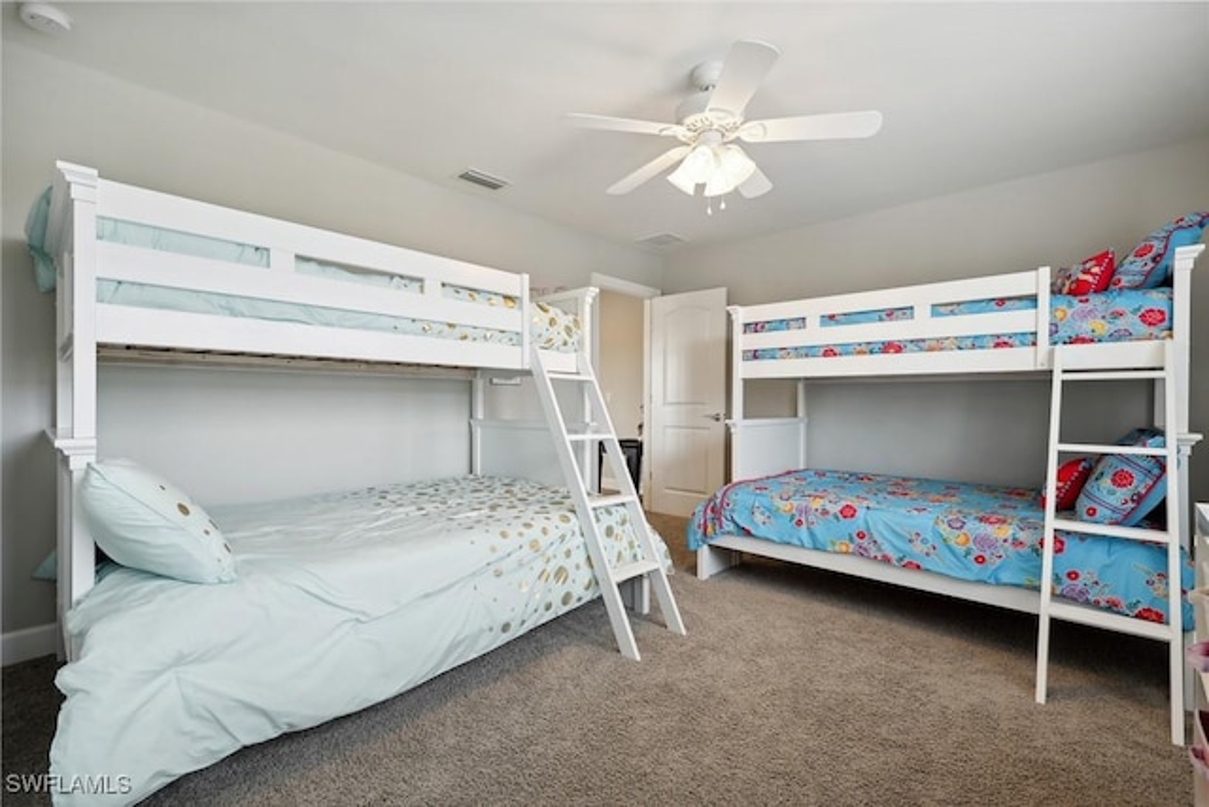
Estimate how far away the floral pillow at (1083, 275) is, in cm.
233.6
